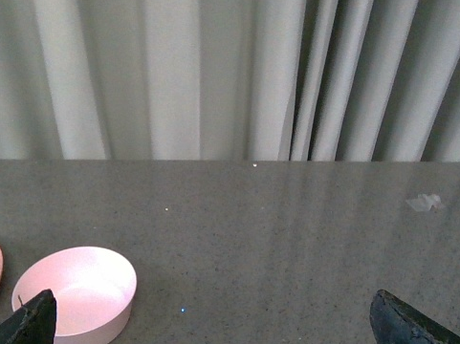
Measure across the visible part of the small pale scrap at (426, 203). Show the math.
Physical span ≈ 5.5 cm
Edge pixels: (407, 203), (442, 203)
Span in the image = 442 - 407 = 35 px
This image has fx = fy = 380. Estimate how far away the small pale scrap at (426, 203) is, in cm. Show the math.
Distance from the camera = focal length * physical span / span in the image = 380 * 5.5 / 35 = 59.7 cm
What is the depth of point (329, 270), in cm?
45.7
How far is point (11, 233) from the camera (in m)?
0.52
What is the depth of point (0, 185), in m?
0.64
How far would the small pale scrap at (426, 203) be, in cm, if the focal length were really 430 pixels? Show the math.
Distance from the camera = focal length * physical span / span in the image = 430 * 5.5 / 35 = 67.6 cm
